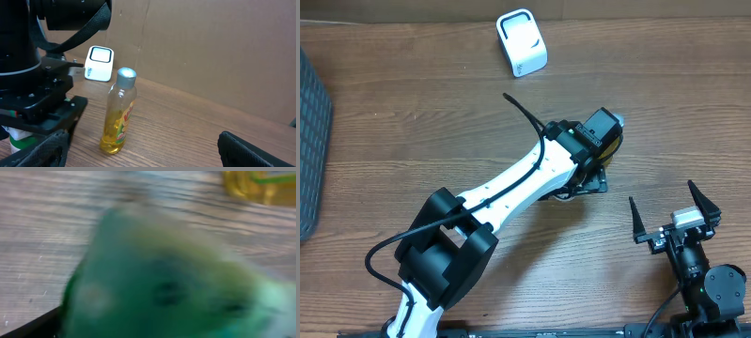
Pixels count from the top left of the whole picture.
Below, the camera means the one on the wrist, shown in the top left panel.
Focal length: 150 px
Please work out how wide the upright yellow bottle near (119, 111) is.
about 4.2 cm
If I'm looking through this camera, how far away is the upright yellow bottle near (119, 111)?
about 24.7 cm
